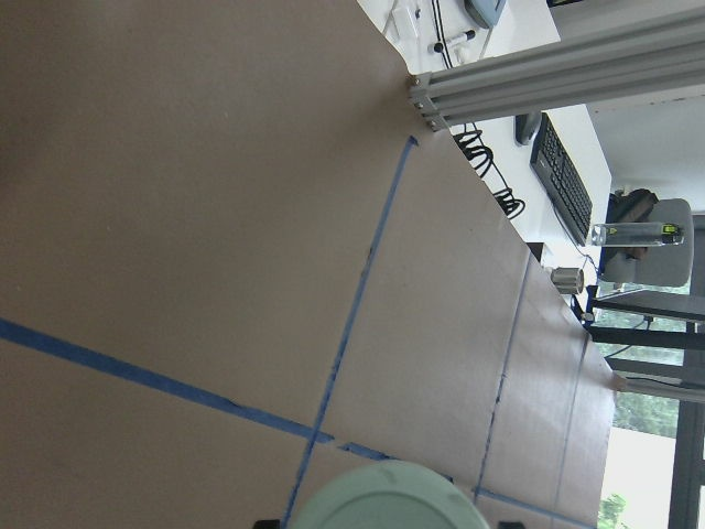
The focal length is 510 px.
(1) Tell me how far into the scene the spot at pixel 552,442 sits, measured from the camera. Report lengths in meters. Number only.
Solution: 1.002
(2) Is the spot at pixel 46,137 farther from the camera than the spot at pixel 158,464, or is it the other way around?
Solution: spot at pixel 158,464
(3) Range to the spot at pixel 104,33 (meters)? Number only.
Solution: 0.318
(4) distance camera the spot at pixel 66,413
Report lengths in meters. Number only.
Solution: 0.305
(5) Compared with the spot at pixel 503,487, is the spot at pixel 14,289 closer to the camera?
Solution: Yes
